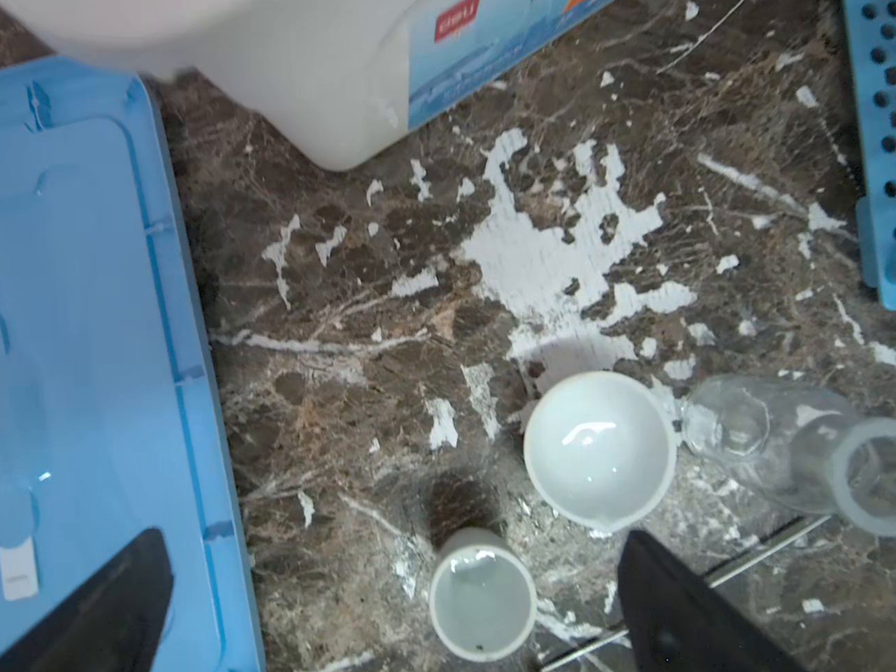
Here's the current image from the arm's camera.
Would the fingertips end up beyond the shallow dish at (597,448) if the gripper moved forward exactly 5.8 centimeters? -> No.
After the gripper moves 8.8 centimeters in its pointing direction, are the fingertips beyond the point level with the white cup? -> Yes.
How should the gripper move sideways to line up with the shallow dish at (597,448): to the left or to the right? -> Right.
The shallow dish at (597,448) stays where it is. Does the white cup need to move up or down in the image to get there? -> Up.
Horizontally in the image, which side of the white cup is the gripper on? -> Left.
